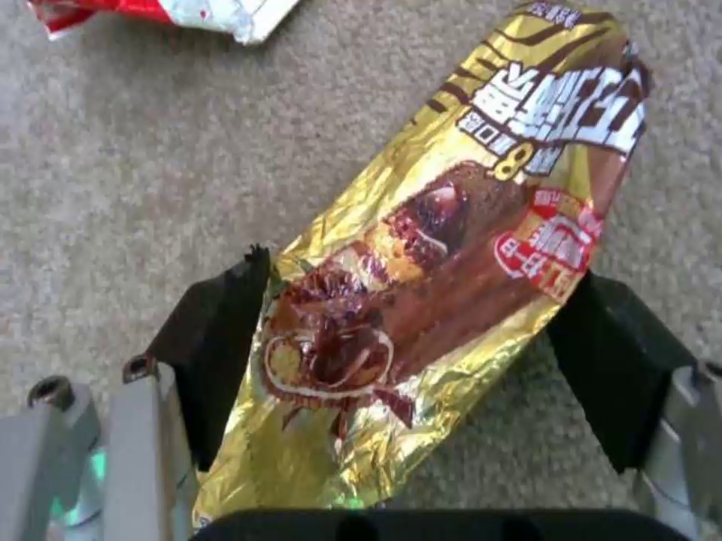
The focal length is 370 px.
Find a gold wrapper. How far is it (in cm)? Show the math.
Pixel: (412, 291)
Edges: (331, 205), (508, 365)
Size in pixels = √((508 − 331)² + (365 − 205)²) = 239 px
Actual size ≈ 6.8 cm
Distance = focal length × actual size ÷ size in pixels = 370 × 6.8 ÷ 239 = 10.5 cm
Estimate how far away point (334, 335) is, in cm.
11.3
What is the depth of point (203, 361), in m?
0.088
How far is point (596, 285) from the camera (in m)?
0.099
